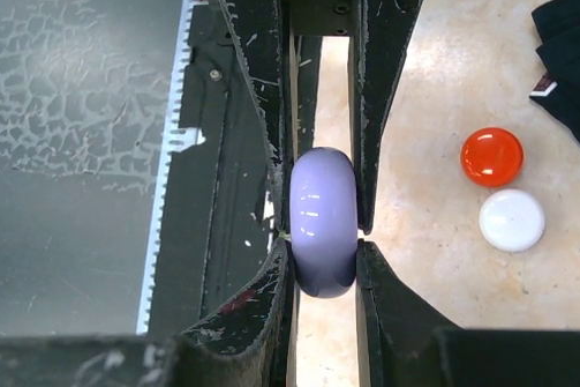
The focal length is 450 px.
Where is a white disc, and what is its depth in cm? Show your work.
Pixel: (512, 217)
Opposite edges: (480, 221), (544, 221)
Size in pixels = 544 - 480 = 64 px
Physical size: about 4.8 cm
Distance = focal length * physical size / size in pixels = 450 * 4.8 / 64 = 33.8 cm
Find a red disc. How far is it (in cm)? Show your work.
Pixel: (491, 159)
Opposite edges: (461, 157), (522, 157)
Size in pixels = 522 - 461 = 61 px
Physical size: about 4.7 cm
Distance = focal length * physical size / size in pixels = 450 * 4.7 / 61 = 34.7 cm
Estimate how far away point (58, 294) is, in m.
0.452
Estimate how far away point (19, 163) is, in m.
0.488
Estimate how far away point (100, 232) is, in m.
0.450
